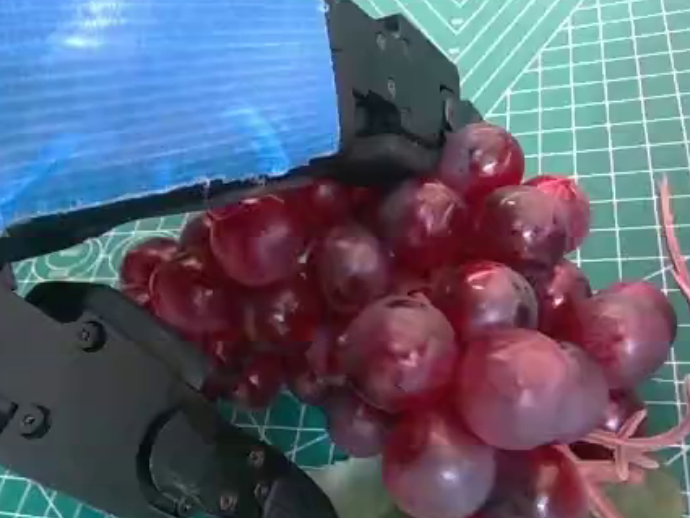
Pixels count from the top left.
Question: The spot at pixel [284, 445] or the spot at pixel [541, 486], which one's closer? Use a full sentence.
Answer: Between the spot at pixel [541, 486] and the spot at pixel [284, 445], the lens is nearest to the spot at pixel [541, 486].

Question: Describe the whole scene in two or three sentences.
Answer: A bunch of shiny red-purple grapes lies on a green cutting mat marked with white grid lines. Black gripper parts with visible screws reach in from the left and top, and a translucent blue panel fills the upper left corner. Thin pinkish stems stick out at the right.

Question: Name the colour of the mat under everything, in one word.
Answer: Green

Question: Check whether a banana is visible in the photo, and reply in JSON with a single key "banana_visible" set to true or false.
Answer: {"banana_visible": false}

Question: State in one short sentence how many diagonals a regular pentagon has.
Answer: A regular pentagon has five diagonals.

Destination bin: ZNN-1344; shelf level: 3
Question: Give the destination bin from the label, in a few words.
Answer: Bin ZNN-1344

Question: What's the spatial distance between the spot at pixel [380, 377] and the grapes at [450, 340]? Use a full sentence.
Answer: The grapes at [450, 340] lie at a distance from the spot at pixel [380, 377] of about 1.2 cm.

